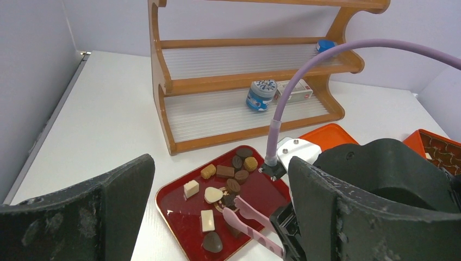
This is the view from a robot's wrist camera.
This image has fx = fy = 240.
Prompt: Which of left or right would make the claim 'the blue-capped jar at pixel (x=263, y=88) isn't on the gripper's ___' a lie, judging by the camera view?
Response: Right.

Prompt: Going to the blue-capped jar and then back again, does the gripper move rightward first, in the camera's view?
Response: Yes.

